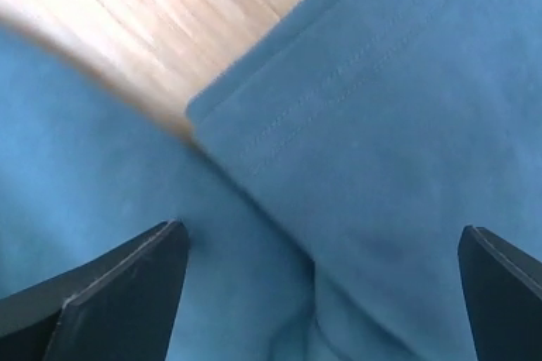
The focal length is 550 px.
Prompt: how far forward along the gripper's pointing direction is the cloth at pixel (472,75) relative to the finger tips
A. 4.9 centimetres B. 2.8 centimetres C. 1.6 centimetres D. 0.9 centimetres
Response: A. 4.9 centimetres

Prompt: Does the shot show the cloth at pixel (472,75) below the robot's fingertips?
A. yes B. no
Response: B. no

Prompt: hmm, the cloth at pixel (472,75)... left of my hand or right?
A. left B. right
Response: B. right

